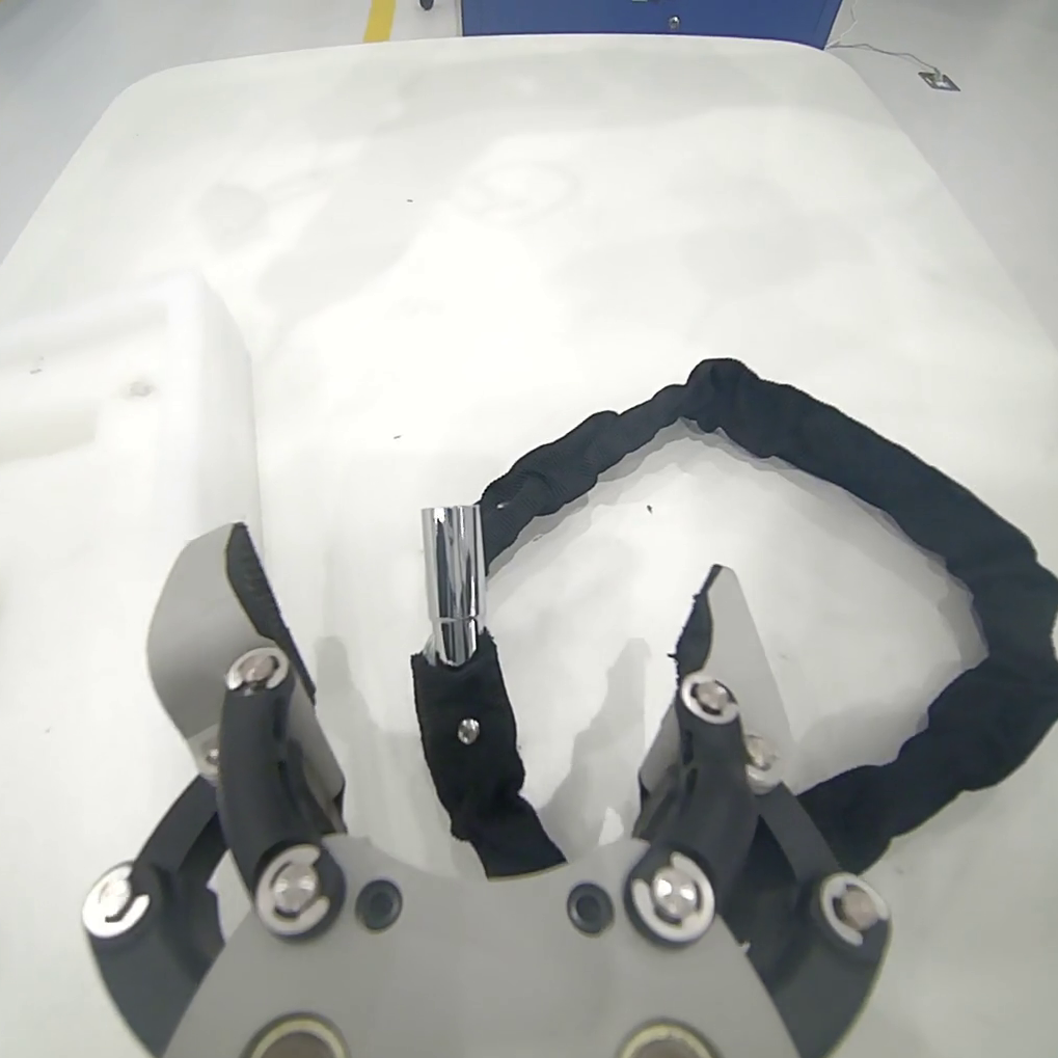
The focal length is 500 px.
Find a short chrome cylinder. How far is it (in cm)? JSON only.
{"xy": [453, 562], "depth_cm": 12.5}
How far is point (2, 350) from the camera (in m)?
0.205
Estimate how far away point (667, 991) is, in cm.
5.0
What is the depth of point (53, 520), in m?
0.174
